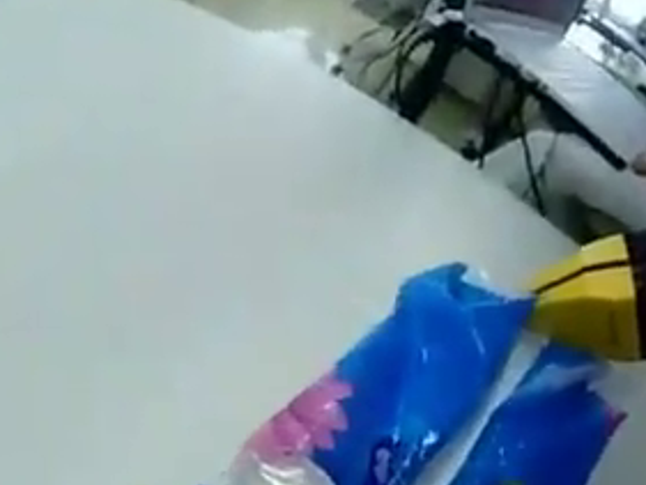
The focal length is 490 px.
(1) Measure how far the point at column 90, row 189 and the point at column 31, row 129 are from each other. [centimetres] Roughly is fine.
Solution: I get 10 cm.
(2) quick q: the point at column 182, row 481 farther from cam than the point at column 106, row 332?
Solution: no
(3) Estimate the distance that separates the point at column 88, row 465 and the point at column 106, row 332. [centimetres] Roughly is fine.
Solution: Estimated: 8 cm.
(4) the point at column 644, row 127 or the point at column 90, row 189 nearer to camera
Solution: That would be the point at column 90, row 189.
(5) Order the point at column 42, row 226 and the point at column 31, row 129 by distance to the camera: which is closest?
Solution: It looks like the point at column 42, row 226 is nearer.
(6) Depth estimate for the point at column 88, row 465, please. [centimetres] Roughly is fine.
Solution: It's 19 cm away.
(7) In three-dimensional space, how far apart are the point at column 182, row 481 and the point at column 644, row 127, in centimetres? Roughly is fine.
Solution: Around 67 cm.
